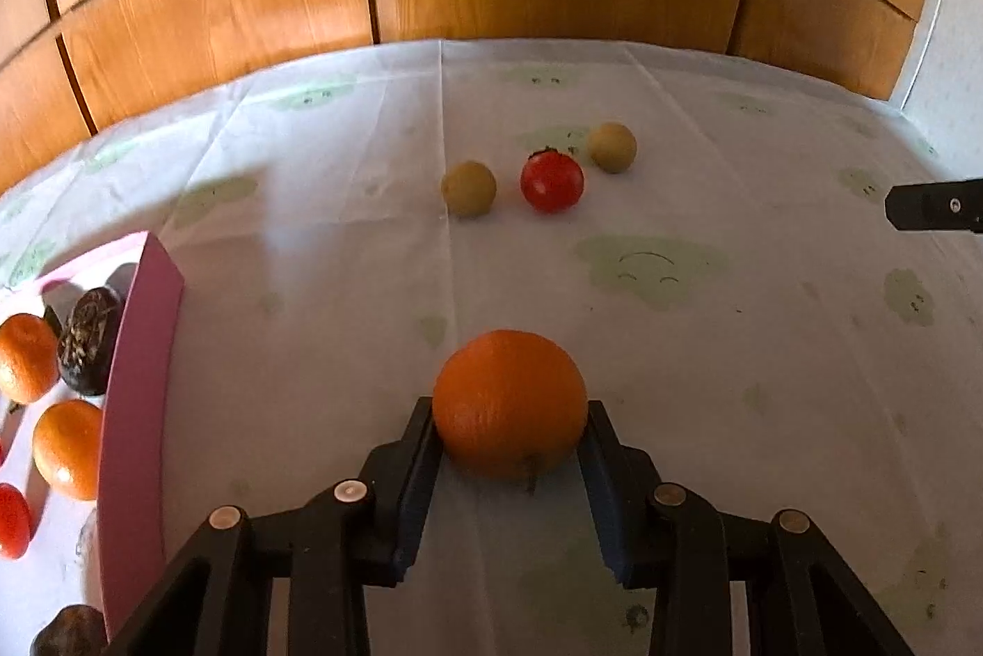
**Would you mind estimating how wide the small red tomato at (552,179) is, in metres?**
approx. 0.028 m

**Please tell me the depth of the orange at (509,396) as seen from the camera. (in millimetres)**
approx. 92 mm

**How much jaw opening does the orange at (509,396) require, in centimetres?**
approx. 3.7 cm

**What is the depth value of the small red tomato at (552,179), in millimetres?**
approx. 175 mm

